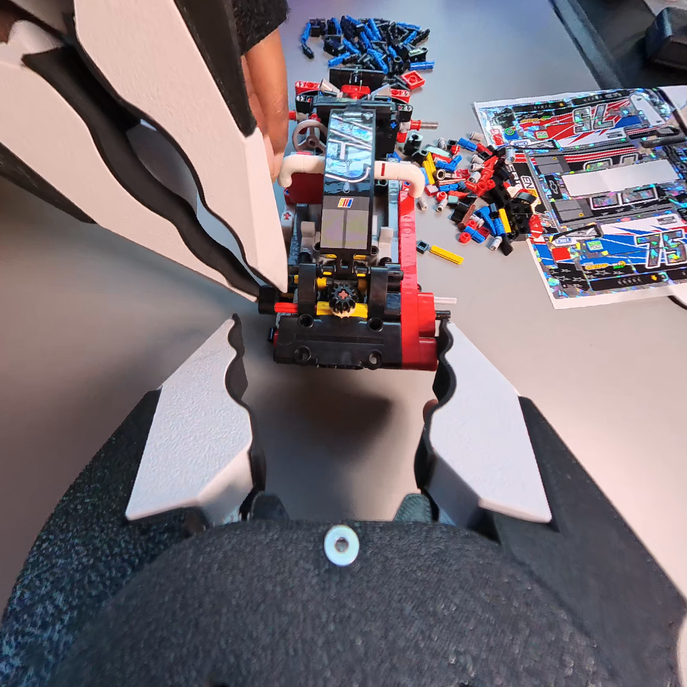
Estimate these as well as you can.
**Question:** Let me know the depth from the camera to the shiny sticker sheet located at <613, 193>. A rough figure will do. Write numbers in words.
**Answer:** Twenty-two centimetres

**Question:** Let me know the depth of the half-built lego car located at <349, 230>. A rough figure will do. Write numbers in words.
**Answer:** Thirteen centimetres

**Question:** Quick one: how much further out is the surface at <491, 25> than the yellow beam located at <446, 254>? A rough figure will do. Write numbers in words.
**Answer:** Ten centimetres

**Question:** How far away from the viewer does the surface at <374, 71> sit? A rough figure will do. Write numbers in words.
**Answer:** Twenty-one centimetres

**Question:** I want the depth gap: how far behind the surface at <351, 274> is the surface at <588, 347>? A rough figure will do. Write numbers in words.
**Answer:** Five centimetres

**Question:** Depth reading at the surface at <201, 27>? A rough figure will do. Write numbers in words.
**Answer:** Seven centimetres

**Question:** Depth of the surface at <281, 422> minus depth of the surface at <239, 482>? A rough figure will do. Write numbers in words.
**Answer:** Nine centimetres

